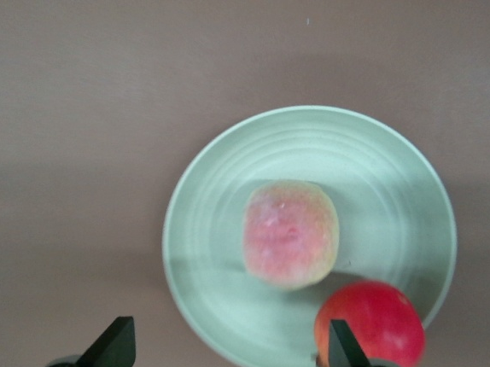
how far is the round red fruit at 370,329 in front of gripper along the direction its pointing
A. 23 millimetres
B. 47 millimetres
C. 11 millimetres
B. 47 millimetres
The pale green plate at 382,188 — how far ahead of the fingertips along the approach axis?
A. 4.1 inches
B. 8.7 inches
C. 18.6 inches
A. 4.1 inches
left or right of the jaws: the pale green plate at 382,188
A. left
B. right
B. right
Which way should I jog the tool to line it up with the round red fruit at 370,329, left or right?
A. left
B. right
B. right
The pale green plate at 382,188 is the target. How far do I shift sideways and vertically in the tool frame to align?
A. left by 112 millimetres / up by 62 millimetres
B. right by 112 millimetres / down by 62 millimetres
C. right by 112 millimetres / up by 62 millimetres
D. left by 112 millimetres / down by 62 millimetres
C. right by 112 millimetres / up by 62 millimetres
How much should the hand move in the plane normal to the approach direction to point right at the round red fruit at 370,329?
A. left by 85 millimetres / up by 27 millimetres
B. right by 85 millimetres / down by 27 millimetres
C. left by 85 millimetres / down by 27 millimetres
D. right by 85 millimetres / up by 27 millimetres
B. right by 85 millimetres / down by 27 millimetres
